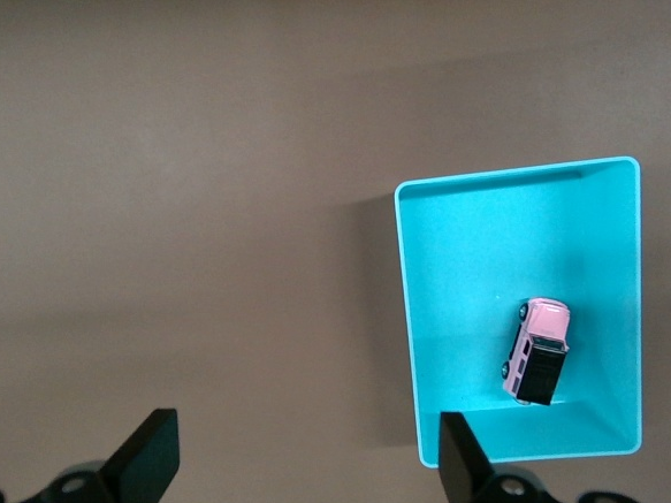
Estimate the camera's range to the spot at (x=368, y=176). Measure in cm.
Estimated at 55.4 centimeters.
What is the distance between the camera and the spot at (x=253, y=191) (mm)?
Close to 568 millimeters.
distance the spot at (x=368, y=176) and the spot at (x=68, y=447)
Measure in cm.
roughly 57.6 centimeters
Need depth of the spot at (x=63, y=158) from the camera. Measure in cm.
58.1 centimeters or so.
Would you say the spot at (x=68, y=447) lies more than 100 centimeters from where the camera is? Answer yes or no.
No
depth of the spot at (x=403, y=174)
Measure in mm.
I'd estimate 550 millimeters.
